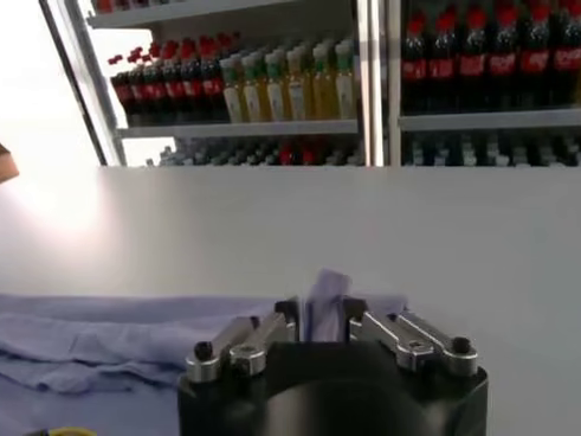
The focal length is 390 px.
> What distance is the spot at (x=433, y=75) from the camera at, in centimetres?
About 100.9 centimetres.
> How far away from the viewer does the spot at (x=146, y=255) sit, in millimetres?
Somewhere near 491 millimetres.
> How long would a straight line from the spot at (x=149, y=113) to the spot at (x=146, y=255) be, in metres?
I'd say 1.044 metres.
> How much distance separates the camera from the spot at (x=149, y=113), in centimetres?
Roughly 139.7 centimetres from the viewpoint.
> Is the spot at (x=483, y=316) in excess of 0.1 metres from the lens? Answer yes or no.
Yes.
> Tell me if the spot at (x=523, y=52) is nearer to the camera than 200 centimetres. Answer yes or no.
Yes.
